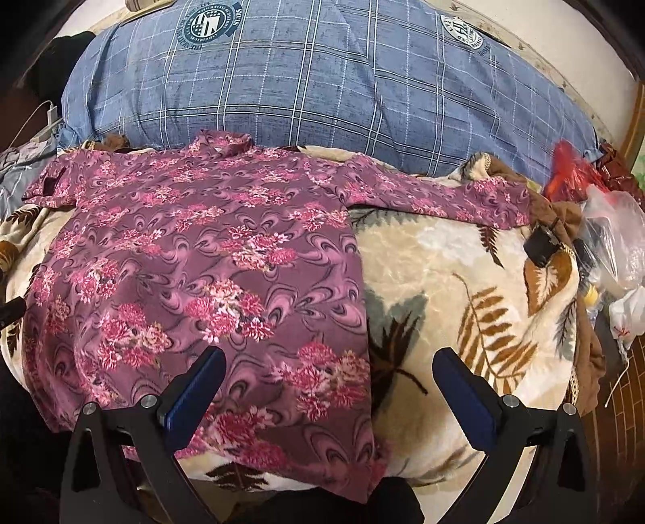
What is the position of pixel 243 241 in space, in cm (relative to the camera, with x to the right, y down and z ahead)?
(-8.5, -3.2, 24.5)

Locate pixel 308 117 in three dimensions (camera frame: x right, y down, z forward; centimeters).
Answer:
(-3.6, -31.7, 43.5)

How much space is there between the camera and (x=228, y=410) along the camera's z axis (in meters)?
0.140

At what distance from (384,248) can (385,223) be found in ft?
0.148

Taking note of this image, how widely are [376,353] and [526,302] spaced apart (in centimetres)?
24.5

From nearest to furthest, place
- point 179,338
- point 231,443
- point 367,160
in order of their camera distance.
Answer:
1. point 231,443
2. point 179,338
3. point 367,160

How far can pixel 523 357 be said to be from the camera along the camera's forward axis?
20.7 centimetres

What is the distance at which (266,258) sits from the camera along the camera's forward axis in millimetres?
235

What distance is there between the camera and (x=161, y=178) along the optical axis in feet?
1.013

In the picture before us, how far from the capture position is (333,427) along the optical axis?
0.145 m

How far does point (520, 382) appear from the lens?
7.45 inches

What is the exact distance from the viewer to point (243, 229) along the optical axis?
0.846 ft

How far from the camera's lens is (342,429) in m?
0.145

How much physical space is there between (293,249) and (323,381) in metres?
0.133

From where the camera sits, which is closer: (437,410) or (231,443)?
(231,443)

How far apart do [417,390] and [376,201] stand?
23.7 cm

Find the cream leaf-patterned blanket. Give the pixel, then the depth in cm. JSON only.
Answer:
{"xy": [464, 282], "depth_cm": 24.8}

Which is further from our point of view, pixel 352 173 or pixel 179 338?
pixel 352 173
